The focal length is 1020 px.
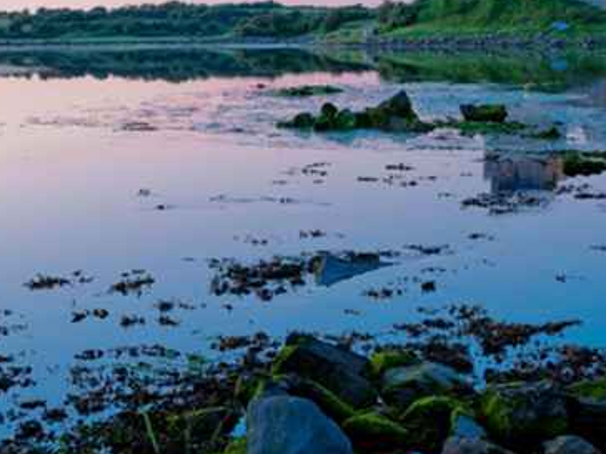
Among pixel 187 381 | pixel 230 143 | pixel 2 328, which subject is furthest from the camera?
pixel 230 143

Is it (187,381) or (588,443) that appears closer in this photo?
(588,443)

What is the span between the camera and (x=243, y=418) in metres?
13.7

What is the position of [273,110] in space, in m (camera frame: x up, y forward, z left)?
(6.95, 60.89, 1.73)

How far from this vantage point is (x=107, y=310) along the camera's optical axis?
18970 millimetres

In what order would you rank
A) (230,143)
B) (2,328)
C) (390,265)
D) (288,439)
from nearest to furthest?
(288,439) < (2,328) < (390,265) < (230,143)

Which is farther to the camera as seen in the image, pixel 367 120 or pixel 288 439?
pixel 367 120

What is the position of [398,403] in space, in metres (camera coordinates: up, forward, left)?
(-2.38, 13.91, -1.29)

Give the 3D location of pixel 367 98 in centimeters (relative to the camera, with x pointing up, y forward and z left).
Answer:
(851, 6766, -426)

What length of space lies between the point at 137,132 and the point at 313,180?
714 inches

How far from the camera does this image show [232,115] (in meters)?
58.4

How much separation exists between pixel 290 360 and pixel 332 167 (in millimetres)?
24096

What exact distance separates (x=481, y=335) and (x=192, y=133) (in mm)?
33681

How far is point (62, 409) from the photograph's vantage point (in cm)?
1399

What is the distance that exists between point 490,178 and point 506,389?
20989 mm

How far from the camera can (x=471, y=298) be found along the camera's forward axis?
19515 mm

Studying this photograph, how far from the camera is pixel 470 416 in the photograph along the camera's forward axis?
13.0 meters

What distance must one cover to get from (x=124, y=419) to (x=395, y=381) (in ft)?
12.2

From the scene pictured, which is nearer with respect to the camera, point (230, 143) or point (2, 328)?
point (2, 328)

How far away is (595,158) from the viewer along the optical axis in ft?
124

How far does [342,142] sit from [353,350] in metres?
29.8

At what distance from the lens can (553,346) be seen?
1660cm

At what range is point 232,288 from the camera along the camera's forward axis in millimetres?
20352
